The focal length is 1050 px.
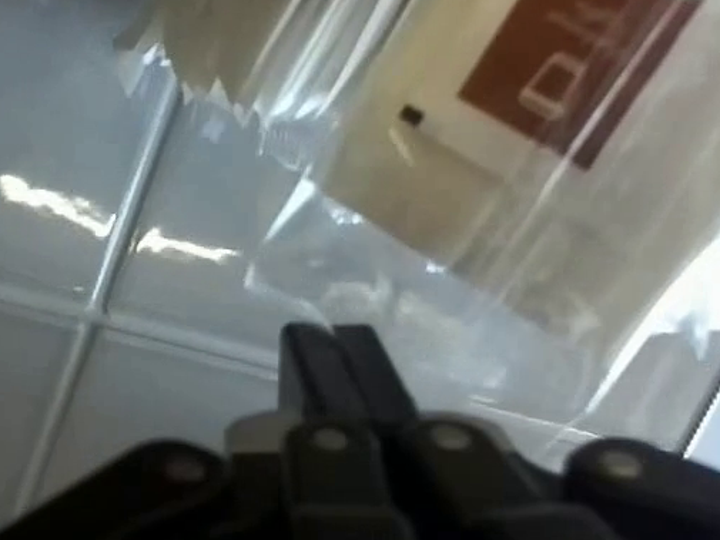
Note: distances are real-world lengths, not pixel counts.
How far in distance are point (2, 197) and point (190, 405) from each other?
9.7 centimetres

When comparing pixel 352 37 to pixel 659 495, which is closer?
pixel 659 495

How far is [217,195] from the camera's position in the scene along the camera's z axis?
0.322 metres

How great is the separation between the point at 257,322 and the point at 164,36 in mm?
123

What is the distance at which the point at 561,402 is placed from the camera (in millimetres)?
409

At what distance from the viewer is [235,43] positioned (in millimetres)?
217

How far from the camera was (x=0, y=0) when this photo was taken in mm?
274

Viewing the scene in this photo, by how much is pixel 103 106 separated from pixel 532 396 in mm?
195

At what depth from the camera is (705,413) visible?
1.456 ft

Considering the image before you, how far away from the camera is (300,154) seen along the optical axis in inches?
11.32

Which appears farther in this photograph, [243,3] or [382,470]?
[243,3]

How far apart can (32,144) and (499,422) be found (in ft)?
0.664

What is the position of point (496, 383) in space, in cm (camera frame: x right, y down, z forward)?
(4.7, 4.1, 39.3)

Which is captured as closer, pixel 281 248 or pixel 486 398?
pixel 281 248

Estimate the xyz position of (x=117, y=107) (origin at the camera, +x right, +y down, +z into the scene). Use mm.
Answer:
(-70, -48, 299)

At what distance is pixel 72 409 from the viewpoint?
0.327 m

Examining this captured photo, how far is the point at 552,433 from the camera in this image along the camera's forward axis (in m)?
0.413

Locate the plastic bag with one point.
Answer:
(599,89)
